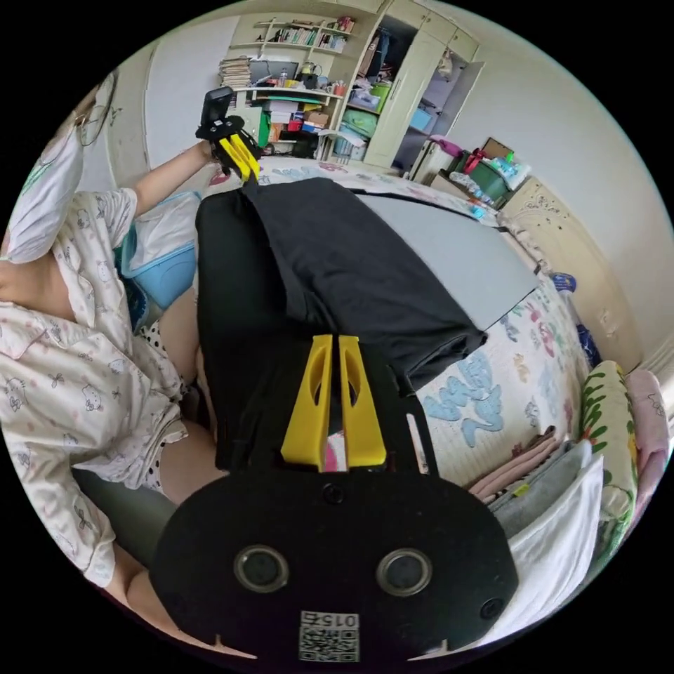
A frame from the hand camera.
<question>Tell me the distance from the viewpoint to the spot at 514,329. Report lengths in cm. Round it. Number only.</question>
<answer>44</answer>
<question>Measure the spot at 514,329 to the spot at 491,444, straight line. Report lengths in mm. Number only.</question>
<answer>363</answer>
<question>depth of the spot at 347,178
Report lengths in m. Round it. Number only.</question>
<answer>0.61</answer>
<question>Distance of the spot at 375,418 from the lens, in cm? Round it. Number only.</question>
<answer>7</answer>
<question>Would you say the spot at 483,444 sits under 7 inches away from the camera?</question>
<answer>no</answer>
